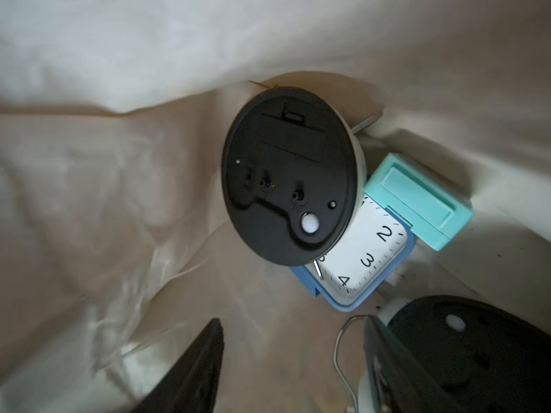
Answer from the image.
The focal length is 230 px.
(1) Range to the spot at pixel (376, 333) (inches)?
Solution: Around 3.6 in.
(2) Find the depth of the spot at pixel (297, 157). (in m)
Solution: Around 0.150 m.
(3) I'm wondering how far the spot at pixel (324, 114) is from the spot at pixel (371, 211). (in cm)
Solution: Around 9.1 cm.
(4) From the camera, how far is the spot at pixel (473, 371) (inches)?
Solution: Around 4.7 in.
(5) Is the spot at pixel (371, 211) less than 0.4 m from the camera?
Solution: Yes.
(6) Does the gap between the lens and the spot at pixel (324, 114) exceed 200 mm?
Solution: No.
